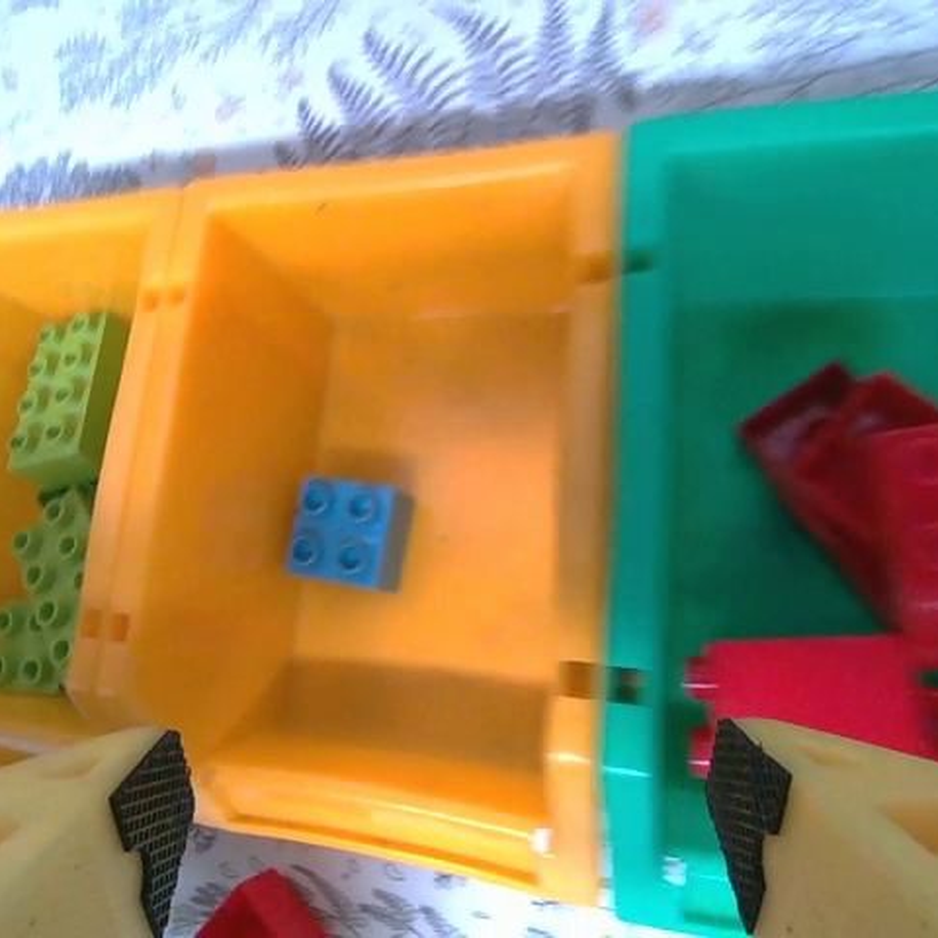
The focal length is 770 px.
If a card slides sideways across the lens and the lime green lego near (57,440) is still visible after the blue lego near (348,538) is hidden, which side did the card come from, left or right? Right
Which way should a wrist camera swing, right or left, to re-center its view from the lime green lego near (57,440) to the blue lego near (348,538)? Right
